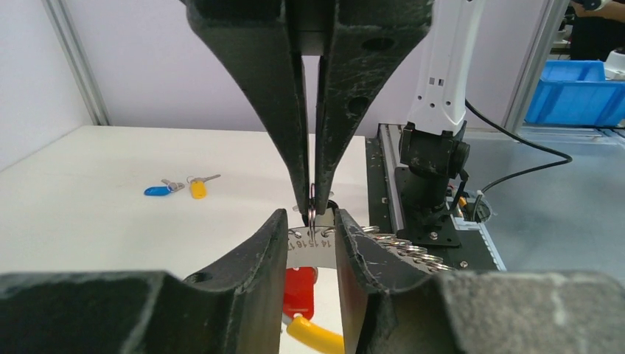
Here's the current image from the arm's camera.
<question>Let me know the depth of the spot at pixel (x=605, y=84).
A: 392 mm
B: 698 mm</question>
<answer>B</answer>
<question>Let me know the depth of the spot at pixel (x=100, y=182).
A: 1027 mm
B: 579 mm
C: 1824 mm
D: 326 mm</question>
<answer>B</answer>
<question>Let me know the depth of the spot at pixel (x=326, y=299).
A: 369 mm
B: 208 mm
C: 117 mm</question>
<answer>A</answer>
